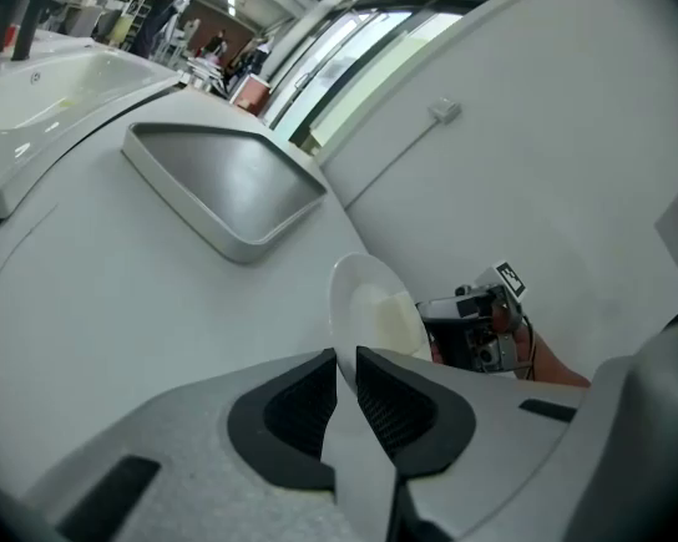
Depth of the spot at (373, 411) from the viewer in mm? Roughly is fine. Approximately 93 mm
I'd like to know the distance between the spot at (307, 330) and the spot at (373, 411). Give it in mm. Roughly is fine. Approximately 124 mm
Camera-to-spot at (213, 287) range in mm? Roughly is fine. Approximately 155 mm
Is the spot at (490, 152) in front of the spot at (347, 394), as seen from the camera? True or false? False
Compute the depth of the spot at (461, 209) in camera coordinates. Give it in mm. Roughly is fine. Approximately 489 mm
Which is further off, the spot at (307, 330) or the spot at (480, 163)? The spot at (480, 163)
Could you work out the distance between the spot at (213, 287) and the spot at (347, 394) in mm? Roughly is fine. Approximately 171 mm
distance the spot at (490, 152) and the spot at (480, 163)
Give it in mm. Roughly is fine. Approximately 52 mm
